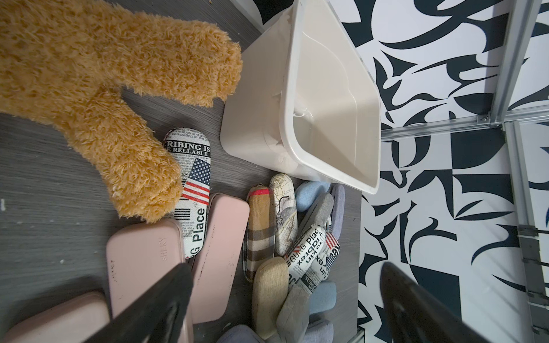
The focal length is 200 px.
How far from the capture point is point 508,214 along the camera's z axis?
0.579 meters

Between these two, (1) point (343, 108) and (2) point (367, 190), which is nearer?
(2) point (367, 190)

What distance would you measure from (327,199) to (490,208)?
578mm

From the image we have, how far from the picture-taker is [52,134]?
8.00 inches

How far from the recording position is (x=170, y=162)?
22.0cm

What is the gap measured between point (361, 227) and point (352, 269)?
20.7cm

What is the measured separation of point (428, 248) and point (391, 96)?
52.9cm

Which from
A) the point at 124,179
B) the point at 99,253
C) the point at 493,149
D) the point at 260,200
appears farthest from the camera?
the point at 493,149

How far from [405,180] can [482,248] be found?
11.46 inches

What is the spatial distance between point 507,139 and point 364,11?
0.639 metres

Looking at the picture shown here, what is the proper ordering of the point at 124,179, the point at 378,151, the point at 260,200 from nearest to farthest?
the point at 124,179, the point at 260,200, the point at 378,151

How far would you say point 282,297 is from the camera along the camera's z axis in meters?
0.349

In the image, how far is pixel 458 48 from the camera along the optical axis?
43.3 cm

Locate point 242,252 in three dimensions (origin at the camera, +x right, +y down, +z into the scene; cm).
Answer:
(-5.8, 13.7, 36.4)

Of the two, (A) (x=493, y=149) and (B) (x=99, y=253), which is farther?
(A) (x=493, y=149)

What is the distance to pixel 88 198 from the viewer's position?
221 mm

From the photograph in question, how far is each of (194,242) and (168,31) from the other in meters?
0.224

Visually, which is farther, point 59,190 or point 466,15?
point 466,15

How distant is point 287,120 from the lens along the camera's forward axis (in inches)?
7.73

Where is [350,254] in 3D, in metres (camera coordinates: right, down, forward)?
(0.283, 0.283, 0.720)

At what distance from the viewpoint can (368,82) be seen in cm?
40.0

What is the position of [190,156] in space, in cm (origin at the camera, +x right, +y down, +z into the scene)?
(-11.2, -1.9, 26.5)

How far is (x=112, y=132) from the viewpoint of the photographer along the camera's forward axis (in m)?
0.181
